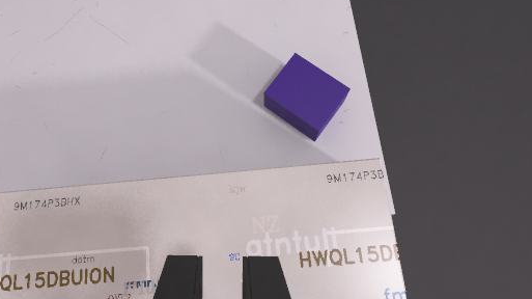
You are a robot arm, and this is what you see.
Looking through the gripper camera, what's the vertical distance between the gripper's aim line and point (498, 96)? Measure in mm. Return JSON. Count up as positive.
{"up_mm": 16}
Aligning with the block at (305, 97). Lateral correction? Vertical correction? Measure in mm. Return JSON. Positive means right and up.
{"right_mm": 51, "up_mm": 19}
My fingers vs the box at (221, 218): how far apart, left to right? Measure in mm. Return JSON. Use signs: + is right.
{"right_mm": -1}
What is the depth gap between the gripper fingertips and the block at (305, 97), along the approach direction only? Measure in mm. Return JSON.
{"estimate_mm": 174}
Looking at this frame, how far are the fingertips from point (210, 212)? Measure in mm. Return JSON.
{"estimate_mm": 122}
